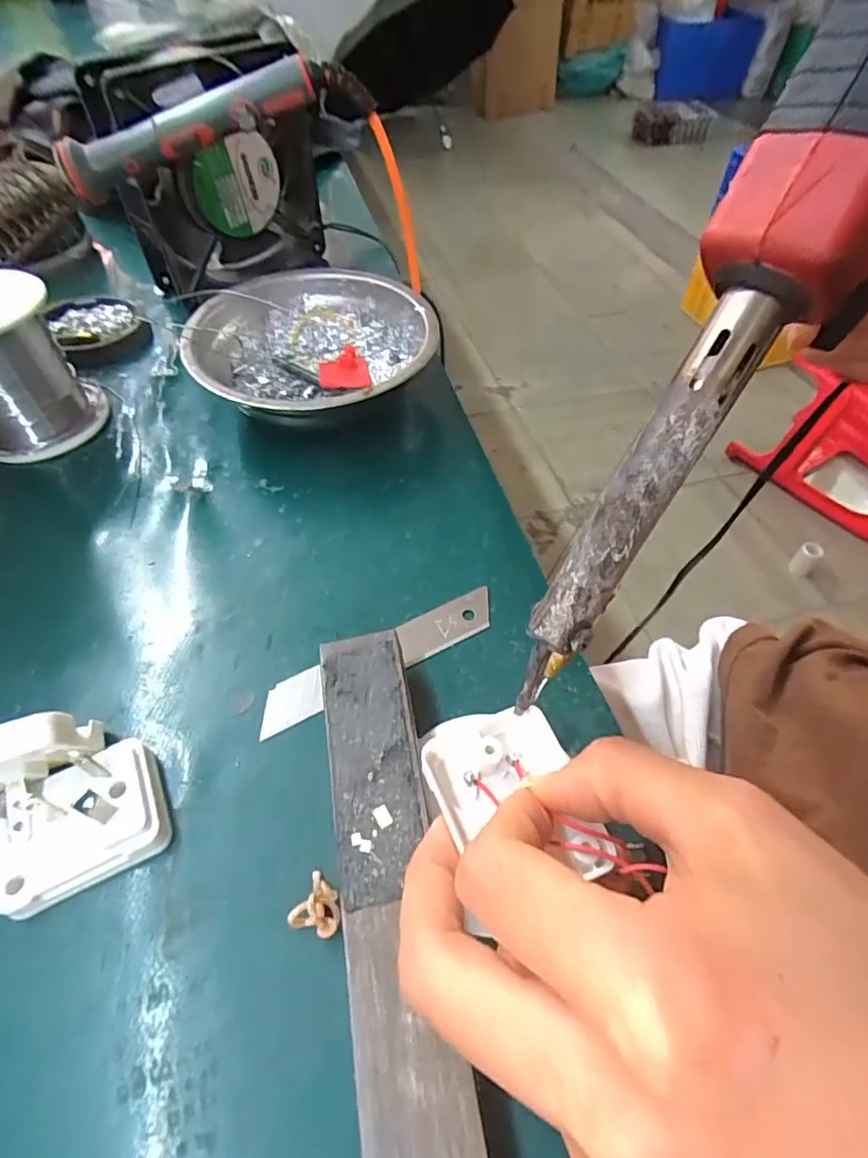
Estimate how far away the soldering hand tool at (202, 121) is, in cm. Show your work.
Opposite edges: (67, 176), (317, 85)
Physical span across the view ≈ 14.2 cm
Span in pixels = √((317 - 67)² + (176 - 85)²) = 266 px
Focal length ≈ 560 px
Depth = focal length × physical span / span in pixels = 560 × 14.2 / 266 = 29.9 cm
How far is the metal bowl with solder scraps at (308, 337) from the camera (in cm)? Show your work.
Opposite edges: (180, 356), (439, 334)
Physical span across the view ≈ 14.5 cm
Span in pixels = √((439 - 180)² + (356 - 334)²) = 260 px
Depth = focal length × physical span / span in pixels = 560 × 14.5 / 260 = 31.2 cm
